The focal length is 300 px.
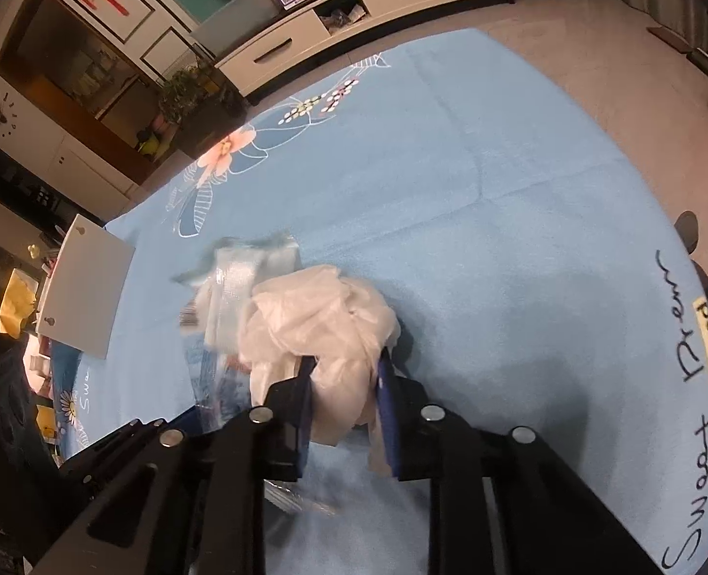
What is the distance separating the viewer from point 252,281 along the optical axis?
12.6cm

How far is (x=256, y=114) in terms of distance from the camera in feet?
4.56

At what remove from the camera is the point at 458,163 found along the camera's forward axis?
0.17m

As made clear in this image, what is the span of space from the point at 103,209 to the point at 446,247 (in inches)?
129.24

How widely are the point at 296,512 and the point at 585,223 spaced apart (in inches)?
8.61

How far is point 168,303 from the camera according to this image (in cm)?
26.2

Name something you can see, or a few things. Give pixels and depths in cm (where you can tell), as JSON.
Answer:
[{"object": "crumpled white plastic bag", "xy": [323, 325], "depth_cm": 11.1}, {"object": "white board", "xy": [83, 286]}, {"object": "wrapper", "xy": [235, 276], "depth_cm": 12.7}]

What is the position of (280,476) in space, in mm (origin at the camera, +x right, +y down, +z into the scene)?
(-18, 48, 64)

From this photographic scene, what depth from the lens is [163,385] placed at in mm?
221

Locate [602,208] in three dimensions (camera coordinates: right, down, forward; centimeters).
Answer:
(13.4, -4.2, 11.7)

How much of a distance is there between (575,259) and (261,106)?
1736 mm

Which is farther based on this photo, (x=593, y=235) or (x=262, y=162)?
(x=262, y=162)

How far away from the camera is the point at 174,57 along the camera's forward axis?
120.9 cm

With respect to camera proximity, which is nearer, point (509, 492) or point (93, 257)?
point (509, 492)

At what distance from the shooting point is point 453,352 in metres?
0.13

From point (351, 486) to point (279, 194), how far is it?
217mm

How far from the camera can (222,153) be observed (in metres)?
0.34

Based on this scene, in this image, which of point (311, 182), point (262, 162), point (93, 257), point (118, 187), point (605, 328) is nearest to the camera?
point (605, 328)
